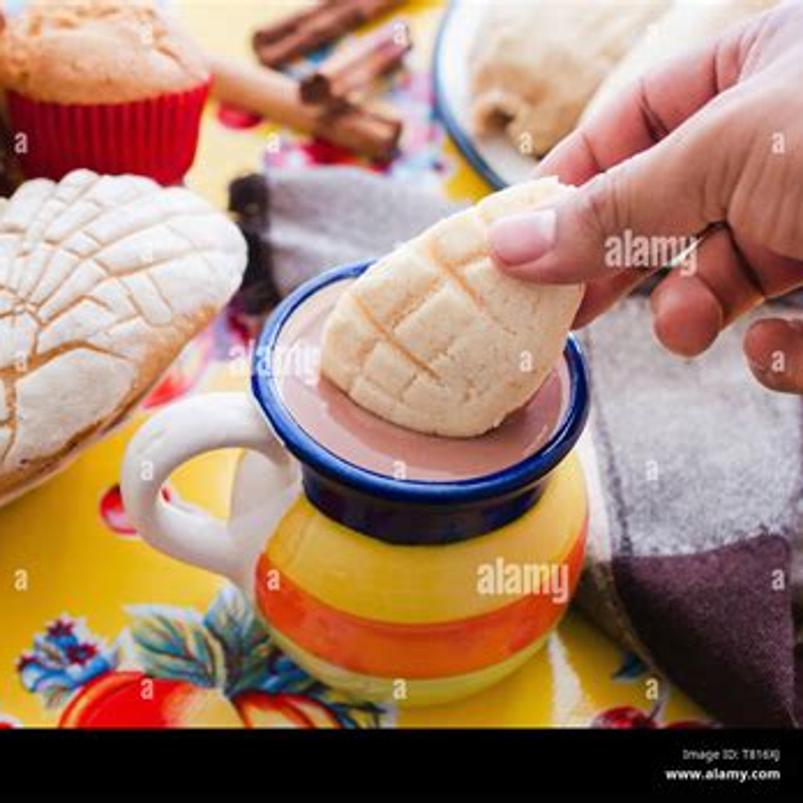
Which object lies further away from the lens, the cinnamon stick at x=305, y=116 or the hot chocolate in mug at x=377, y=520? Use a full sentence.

In terms of distance to the camera, between the cinnamon stick at x=305, y=116 and the hot chocolate in mug at x=377, y=520 the larger belongs to the cinnamon stick.

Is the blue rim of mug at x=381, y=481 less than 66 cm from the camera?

yes

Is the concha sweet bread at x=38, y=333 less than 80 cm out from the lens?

yes

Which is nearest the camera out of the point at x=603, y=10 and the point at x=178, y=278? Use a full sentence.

The point at x=603, y=10 and the point at x=178, y=278 differ in depth, and the closer of them is the point at x=178, y=278.

